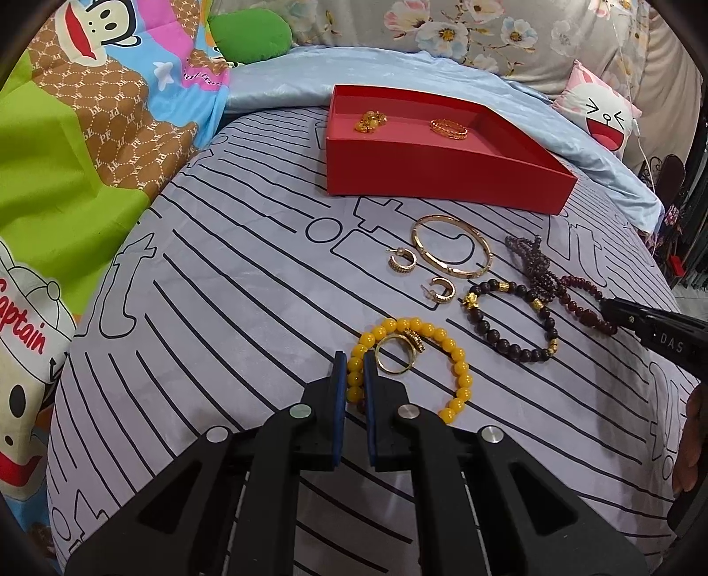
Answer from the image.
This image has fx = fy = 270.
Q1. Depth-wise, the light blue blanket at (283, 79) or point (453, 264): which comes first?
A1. Point (453, 264).

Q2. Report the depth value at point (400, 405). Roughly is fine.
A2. Around 3 inches.

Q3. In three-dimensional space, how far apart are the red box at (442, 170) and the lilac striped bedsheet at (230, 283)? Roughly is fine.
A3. Around 7 inches.

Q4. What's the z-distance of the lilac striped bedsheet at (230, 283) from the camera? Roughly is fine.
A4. Around 6 inches.

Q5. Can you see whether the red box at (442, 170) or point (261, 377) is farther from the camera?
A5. The red box at (442, 170).

